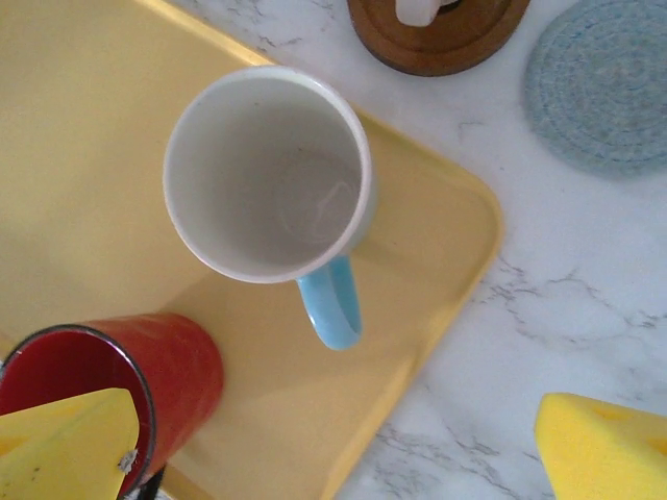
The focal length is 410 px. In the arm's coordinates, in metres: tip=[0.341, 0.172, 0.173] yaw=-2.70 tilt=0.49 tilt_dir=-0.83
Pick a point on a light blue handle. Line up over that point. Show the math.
Light blue handle: at (327, 289)
Going straight down, the gripper lands at: (378, 323)
Error right in the picture ≈ -0.014 m
Error up in the picture ≈ 0.025 m
Picture right, in the arm's axes = (cos(yaw), sin(yaw)) = (cos(-2.70), sin(-2.70)) = (-0.904, -0.427)
Picture up, in the arm's axes = (-sin(yaw), cos(yaw)) = (0.427, -0.904)
Move = error right × picture right + error up × picture up = -0.014 × (-0.904, -0.427) + 0.025 × (0.427, -0.904) = (0.023, -0.017) m
Target = tip + move = (0.341, 0.172) + (0.023, -0.017) = (0.364, 0.155) m
Length of the move = √(0.023² + (-0.017)²) = 0.029 m
Lined up before moving (within 0.02 m)? 0.029 ≥ 0.02, so no
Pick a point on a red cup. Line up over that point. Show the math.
Red cup: at (158, 356)
Going straight down, the gripper lands at: (378, 323)
Error right in the picture ≈ -0.106 m
Error up in the picture ≈ -0.011 m
Picture right, in the arm's axes = (cos(yaw), sin(yaw)) = (cos(-2.70), sin(-2.70)) = (-0.904, -0.427)
Picture up, in the arm's axes = (-sin(yaw), cos(yaw)) = (0.427, -0.904)
Move = error right × picture right + error up × picture up = -0.106 × (-0.904, -0.427) + (-0.011) × (0.427, -0.904) = (0.091, 0.055) m
Target = tip + move = (0.341, 0.172) + (0.091, 0.055) = (0.432, 0.227) m
Length of the move = √(0.091² + 0.055²) = 0.106 m
Lined up before moving (within 0.02 m)? 0.106 ≥ 0.02, so no
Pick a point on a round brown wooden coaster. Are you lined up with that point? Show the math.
Round brown wooden coaster: at (469, 30)
Going straight down, the gripper lands at: (378, 323)
Error right in the picture ≈ 0.054 m
Error up in the picture ≈ 0.171 m
Picture right, in the arm's axes = (cos(yaw), sin(yaw)) = (cos(-2.70), sin(-2.70)) = (-0.904, -0.427)
Picture up, in the arm's axes = (-sin(yaw), cos(yaw)) = (0.427, -0.904)
Move = error right × picture right + error up × picture up = 0.054 × (-0.904, -0.427) + 0.171 × (0.427, -0.904) = (0.024, -0.178) m
Target = tip + move = (0.341, 0.172) + (0.024, -0.178) = (0.365, -0.006) m
Length of the move = √(0.024² + (-0.178)²) = 0.180 m
Lined up (within 0.02 m)? 0.180 ≥ 0.02, so no
